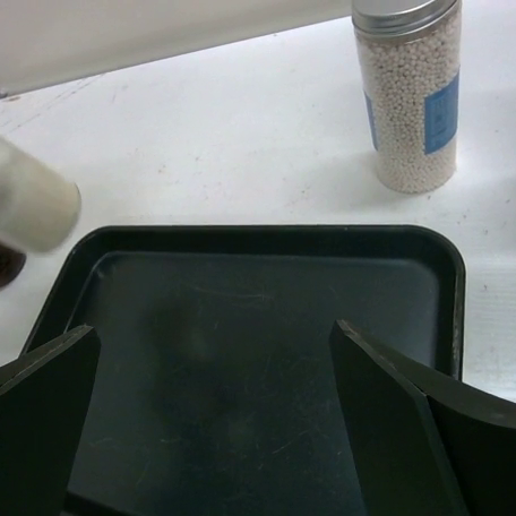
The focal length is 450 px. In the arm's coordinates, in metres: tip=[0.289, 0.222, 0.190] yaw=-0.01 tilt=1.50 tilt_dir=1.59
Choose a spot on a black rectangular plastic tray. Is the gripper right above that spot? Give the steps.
Black rectangular plastic tray: pixel (260, 233)
Spot straight below the gripper: (325, 451)
Error right in the picture ≈ -0.026 m
Error up in the picture ≈ 0.165 m
Picture right, in the arm's axes = (cos(yaw), sin(yaw)) = (cos(-0.01), sin(-0.01)) = (1.000, -0.010)
Picture up, in the arm's axes = (-sin(yaw), cos(yaw)) = (0.010, 1.000)
Move = error right * picture right + error up * picture up = -0.026 * (1.000, -0.010) + 0.165 * (0.010, 1.000) = (-0.024, 0.165) m
New position = tip + move = (0.289, 0.222) + (-0.024, 0.165) = (0.265, 0.387) m
Length of the move = sqrt((-0.024)^2 + 0.165^2) = 0.167 m
Lined up (within 0.02 m)? 0.167 >= 0.02, so no
